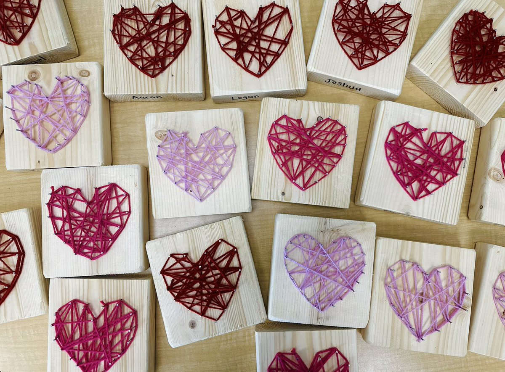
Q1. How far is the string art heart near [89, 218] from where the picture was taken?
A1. about 21.4 inches

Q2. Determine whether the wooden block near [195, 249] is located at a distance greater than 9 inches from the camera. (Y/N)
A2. Y

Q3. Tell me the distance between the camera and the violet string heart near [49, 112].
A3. about 21.8 inches

